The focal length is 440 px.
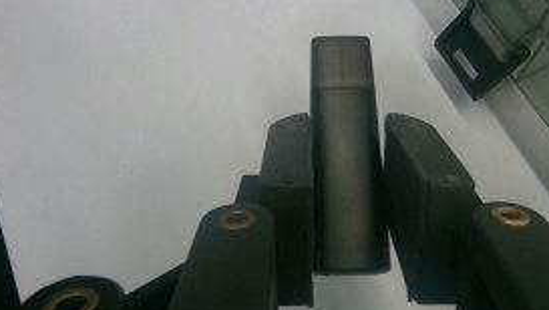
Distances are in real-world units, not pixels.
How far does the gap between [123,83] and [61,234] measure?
6.2 cm

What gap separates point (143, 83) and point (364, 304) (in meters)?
0.120

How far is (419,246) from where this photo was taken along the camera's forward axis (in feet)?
0.253

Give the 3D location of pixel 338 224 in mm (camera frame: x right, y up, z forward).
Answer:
(14, -15, 94)

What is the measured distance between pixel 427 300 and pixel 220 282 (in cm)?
4.4

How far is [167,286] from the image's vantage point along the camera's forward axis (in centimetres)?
7.3

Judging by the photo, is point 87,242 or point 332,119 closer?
point 332,119

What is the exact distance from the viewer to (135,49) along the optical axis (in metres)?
0.187

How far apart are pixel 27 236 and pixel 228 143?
0.080 meters

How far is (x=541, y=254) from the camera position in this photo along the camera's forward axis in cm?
6.0

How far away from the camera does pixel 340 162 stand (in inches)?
3.91

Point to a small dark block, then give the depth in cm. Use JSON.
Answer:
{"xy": [348, 156], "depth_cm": 9.9}

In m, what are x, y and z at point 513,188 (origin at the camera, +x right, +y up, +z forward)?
(0.082, -0.011, 0.143)

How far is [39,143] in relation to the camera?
0.589 ft

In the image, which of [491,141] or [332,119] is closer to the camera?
[332,119]

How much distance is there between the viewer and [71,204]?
0.553 feet

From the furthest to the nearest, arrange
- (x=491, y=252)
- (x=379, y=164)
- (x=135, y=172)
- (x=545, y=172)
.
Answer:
(x=135, y=172) → (x=545, y=172) → (x=379, y=164) → (x=491, y=252)

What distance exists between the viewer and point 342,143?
101mm
